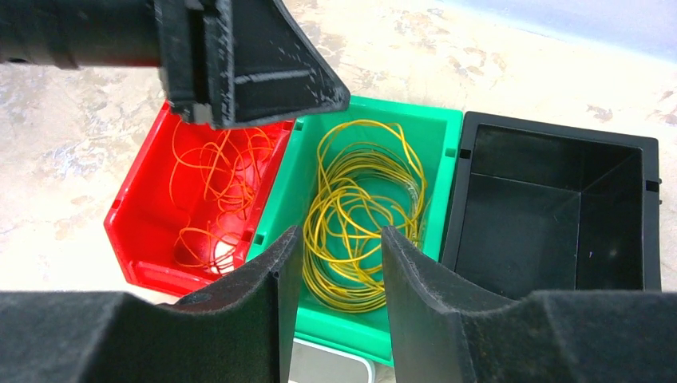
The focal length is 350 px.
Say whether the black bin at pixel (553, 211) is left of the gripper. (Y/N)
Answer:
N
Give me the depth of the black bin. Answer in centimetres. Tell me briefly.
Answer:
28.7cm, roughly.
